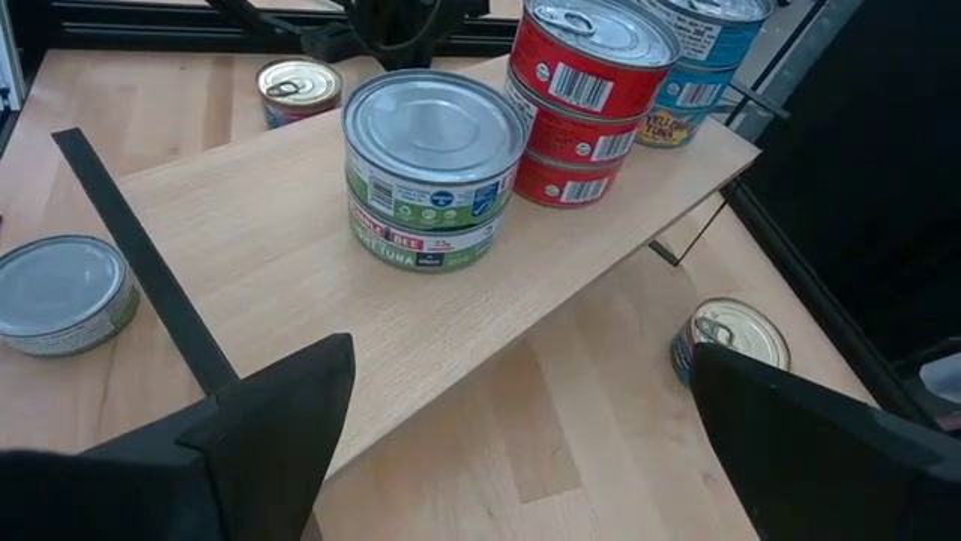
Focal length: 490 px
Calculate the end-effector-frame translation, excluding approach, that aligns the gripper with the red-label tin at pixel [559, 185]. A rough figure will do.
3 centimeters right, 0 centimeters up
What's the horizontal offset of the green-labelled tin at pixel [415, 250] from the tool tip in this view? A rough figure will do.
4 centimeters left
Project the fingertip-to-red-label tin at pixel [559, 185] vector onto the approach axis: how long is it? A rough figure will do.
18 centimeters
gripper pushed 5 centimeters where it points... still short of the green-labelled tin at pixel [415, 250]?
yes
